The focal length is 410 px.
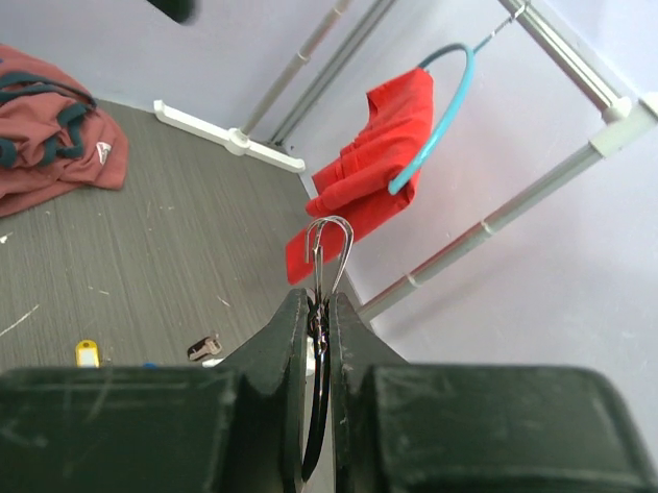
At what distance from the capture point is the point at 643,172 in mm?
582

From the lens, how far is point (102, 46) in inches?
28.06

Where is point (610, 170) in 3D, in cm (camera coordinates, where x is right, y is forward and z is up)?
(41.9, 60.9, 11.3)

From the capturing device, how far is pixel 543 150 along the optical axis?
2.196 feet

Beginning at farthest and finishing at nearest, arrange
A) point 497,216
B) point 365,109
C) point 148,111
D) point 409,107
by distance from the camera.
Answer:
point 365,109
point 148,111
point 409,107
point 497,216

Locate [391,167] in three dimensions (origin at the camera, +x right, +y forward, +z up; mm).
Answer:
(66, 431, 83)

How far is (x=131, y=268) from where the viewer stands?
56.9 centimetres

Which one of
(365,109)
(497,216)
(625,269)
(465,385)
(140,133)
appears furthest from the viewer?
(365,109)

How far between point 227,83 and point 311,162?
0.863 feet

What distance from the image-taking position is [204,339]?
57.3 cm

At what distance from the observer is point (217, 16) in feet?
2.47

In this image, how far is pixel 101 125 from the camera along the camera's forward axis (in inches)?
24.72

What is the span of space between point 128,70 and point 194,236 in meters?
0.36

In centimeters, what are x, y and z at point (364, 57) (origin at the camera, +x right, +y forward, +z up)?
(7.9, 91.7, 42.2)

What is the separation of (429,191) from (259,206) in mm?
341

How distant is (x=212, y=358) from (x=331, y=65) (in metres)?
0.72

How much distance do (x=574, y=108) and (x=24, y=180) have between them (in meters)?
0.79

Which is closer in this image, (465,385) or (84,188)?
(465,385)

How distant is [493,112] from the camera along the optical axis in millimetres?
727

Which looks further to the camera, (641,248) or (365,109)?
(365,109)

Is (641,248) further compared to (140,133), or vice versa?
(140,133)

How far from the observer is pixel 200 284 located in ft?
2.06

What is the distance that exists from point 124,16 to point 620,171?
83.0cm
